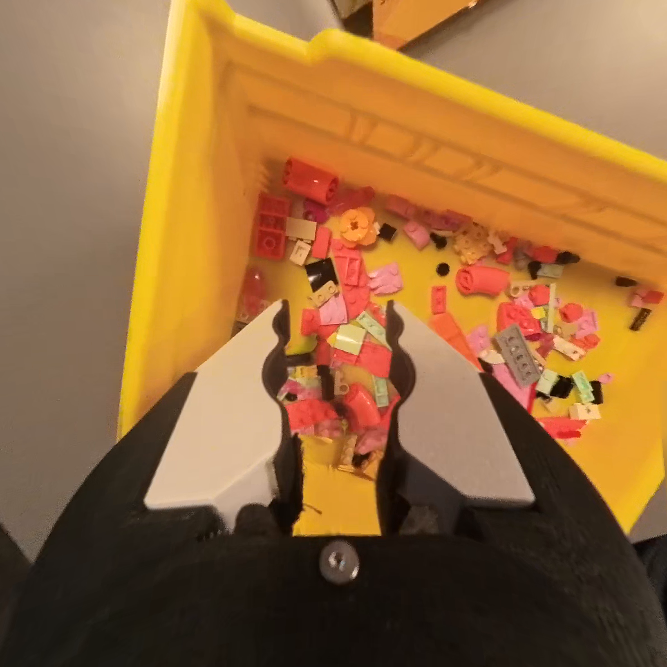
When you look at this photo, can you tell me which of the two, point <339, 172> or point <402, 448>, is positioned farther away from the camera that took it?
Point <339, 172>
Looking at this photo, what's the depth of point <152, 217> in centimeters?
Approximately 8.9 cm
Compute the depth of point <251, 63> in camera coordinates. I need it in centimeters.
Approximately 9.6 cm
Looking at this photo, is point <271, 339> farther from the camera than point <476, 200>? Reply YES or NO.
NO
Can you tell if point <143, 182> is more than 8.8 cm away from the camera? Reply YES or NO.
YES
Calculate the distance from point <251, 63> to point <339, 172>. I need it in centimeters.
Approximately 7.6 cm
